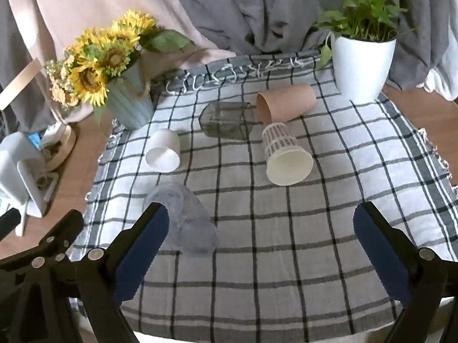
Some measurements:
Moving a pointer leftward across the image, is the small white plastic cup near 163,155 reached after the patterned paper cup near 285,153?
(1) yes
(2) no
(1)
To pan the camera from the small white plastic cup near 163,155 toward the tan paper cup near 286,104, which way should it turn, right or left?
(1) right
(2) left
(1)
